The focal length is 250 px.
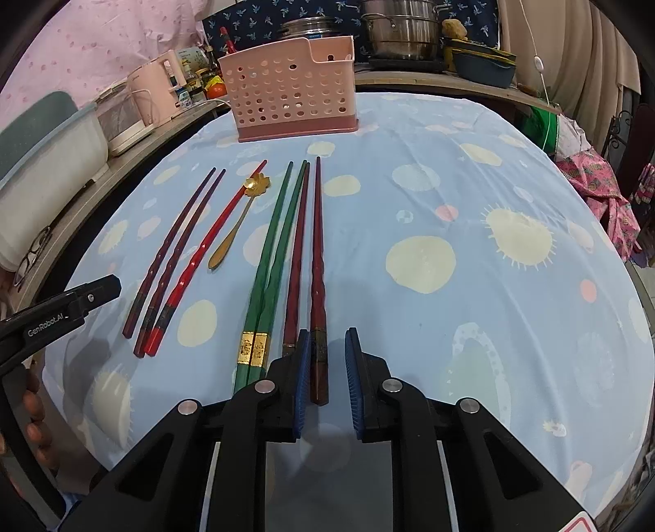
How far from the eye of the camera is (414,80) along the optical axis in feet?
1.66

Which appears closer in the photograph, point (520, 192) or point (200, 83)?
point (520, 192)

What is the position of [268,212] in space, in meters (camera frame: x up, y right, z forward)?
(0.055, -0.053, 0.212)

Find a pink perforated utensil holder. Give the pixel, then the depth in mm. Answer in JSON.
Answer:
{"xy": [290, 94], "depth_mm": 275}

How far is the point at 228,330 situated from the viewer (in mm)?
145

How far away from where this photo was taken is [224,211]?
219 mm

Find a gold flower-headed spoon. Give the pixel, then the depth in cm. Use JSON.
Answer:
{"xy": [237, 221], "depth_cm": 21.1}

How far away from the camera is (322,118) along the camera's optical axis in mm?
301

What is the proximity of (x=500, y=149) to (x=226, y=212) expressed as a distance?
33.9 centimetres

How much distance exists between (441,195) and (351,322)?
0.14m

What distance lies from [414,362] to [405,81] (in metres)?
0.71

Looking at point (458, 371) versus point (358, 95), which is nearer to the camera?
point (458, 371)

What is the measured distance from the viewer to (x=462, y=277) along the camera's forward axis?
14.5cm

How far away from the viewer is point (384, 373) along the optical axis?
0.08m

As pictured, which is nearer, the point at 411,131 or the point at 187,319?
the point at 187,319

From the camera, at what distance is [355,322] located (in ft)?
0.45

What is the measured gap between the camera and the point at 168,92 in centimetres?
52.7

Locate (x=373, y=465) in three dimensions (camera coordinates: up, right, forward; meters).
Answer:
(-0.087, 0.020, 0.090)

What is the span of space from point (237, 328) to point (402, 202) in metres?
0.15
